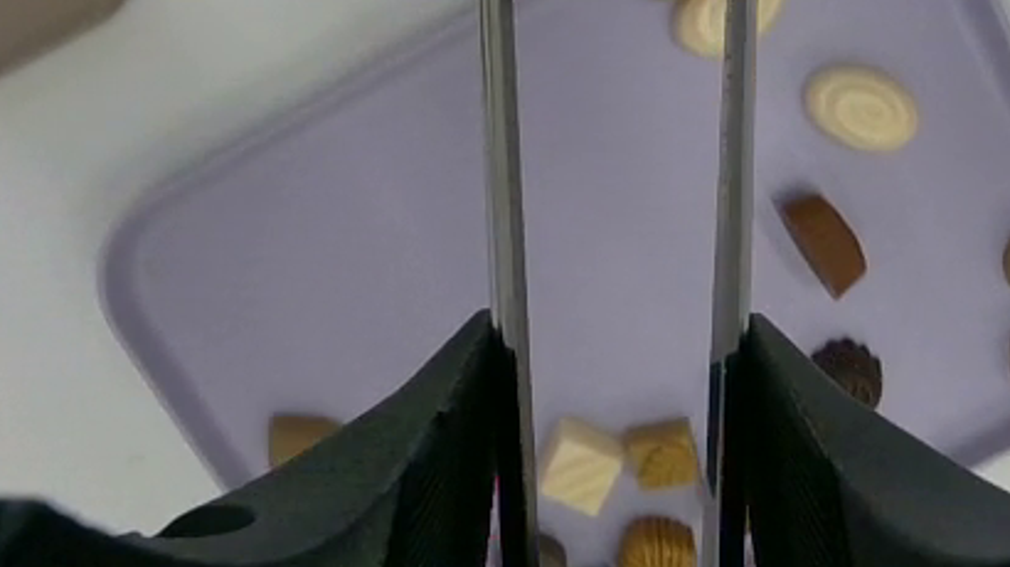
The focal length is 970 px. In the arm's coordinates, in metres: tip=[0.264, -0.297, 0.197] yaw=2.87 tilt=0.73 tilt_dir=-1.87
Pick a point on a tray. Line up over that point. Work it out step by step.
Tray: at (296, 274)
Where the gripper would land: (608, 201)
Gap right in the image ≈ -0.105 m
Gap up in the image ≈ -0.025 m
Image right, in the arm's axes = (cos(yaw), sin(yaw)) = (cos(2.87), sin(2.87)) = (-0.963, 0.268)
Image up, in the arm's axes = (-sin(yaw), cos(yaw)) = (-0.268, -0.963)
Move = gap right × image right + gap up × image up = -0.105 × (-0.963, 0.268) + (-0.025) × (-0.268, -0.963) = (0.108, -0.004) m
Target = tip + move = (0.264, -0.297) + (0.108, -0.004) = (0.372, -0.301) m
Length of the move = √(0.108² + (-0.004)²) = 0.108 m
Lined up before moving (within 0.02 m)? 0.108 ≥ 0.02, so no
